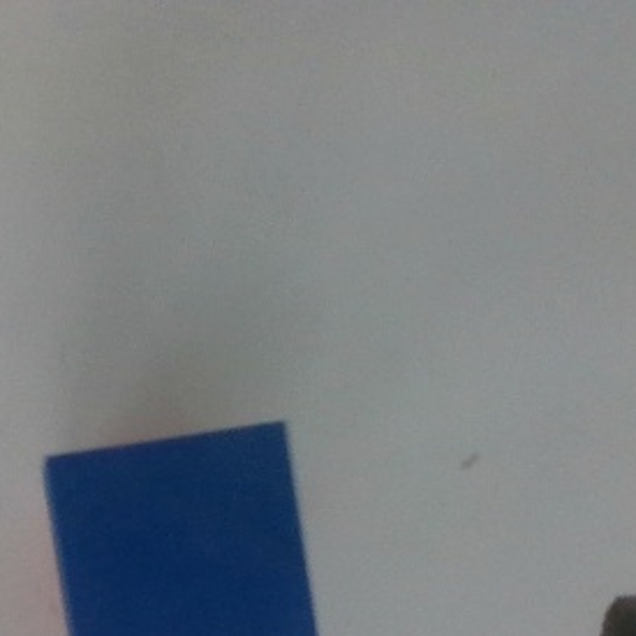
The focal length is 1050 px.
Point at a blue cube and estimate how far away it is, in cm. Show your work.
Pixel: (186, 558)
Edges: (60, 581), (302, 542)
Apparent size = sqrt((302 - 60)^2 + (581 - 542)^2) = 245 px
Real size: about 5.0 cm
Distance = focal length * real size / apparent size = 1050 * 5.0 / 245 = 21.4 cm
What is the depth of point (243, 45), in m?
0.361
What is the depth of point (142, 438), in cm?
35.1
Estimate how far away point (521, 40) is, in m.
0.381
